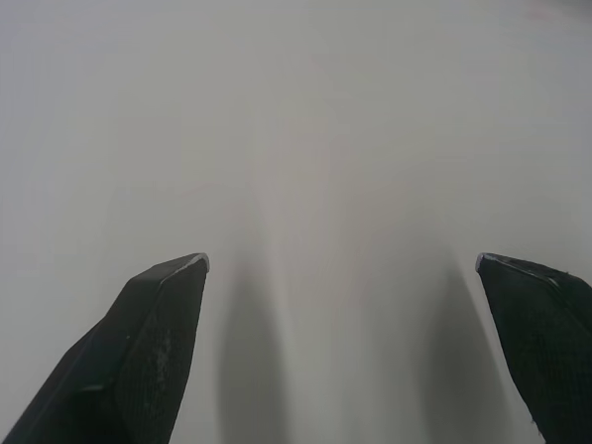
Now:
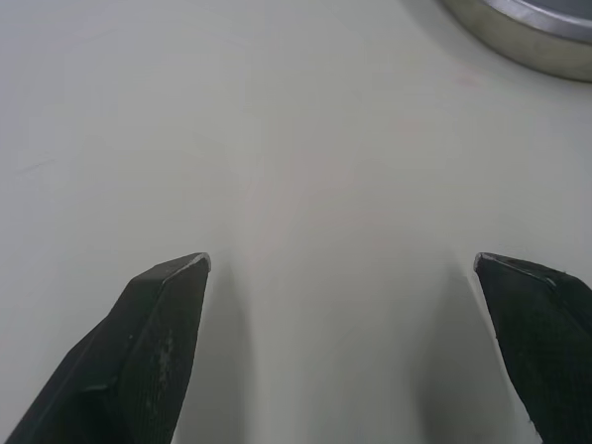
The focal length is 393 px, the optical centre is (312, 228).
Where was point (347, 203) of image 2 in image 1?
[431, 149]
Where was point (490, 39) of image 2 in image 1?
out of view
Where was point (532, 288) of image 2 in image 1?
on the gripper
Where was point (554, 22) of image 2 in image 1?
out of view
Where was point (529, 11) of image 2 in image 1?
out of view
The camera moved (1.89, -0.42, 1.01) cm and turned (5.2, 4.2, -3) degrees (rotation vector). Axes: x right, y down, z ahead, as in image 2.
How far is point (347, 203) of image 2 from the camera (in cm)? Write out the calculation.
In image 1: (431, 149)
Lens distortion: small
Corrected for the turn = (431, 149) rotated by (-5.2, -4.2, 3) degrees = (402, 192)
Disparity in x = 402 - 347 = 55 px
Pixels from centre = 402 - 312 = 90 px
Depth = (focal length × move right - pixels from centre × move ahead) / disparity = (393 × 1.89 - 90 × 1.01) / 55 = (742.77 - 90.9) / 55 = 651.87 / 55 = 11.9 cm
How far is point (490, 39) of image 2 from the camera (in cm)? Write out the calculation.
In image 1: out of view, so can't triangulate
Estimated depth ≈ 13.8 cm
